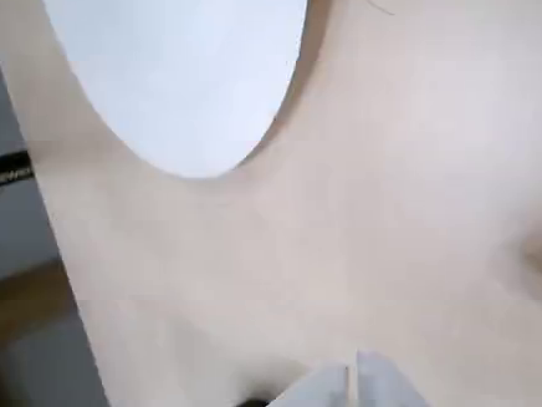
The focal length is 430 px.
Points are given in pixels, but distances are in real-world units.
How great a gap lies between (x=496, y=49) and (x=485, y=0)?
0.01 metres

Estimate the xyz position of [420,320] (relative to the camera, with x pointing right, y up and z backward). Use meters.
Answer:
(0.049, -0.039, -0.145)

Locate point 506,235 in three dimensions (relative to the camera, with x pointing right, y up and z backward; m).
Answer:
(0.064, -0.009, -0.120)

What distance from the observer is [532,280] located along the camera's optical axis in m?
0.12

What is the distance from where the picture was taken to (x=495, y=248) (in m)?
0.12

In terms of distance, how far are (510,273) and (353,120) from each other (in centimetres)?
6.2

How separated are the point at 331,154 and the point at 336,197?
0.01 m

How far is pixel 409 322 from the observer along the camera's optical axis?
0.485ft

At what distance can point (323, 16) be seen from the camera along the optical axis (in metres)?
0.13

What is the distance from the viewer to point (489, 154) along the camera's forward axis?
0.12 m

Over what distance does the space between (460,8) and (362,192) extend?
58mm

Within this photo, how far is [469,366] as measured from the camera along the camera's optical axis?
0.14 m

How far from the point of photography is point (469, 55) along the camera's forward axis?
11.1cm

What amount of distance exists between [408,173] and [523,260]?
1.49 inches

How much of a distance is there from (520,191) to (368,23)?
6.1 cm

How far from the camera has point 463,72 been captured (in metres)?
0.11

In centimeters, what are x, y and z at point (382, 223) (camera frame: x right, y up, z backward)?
(3.6, -0.6, -14.2)

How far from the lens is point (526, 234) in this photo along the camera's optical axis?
117 mm
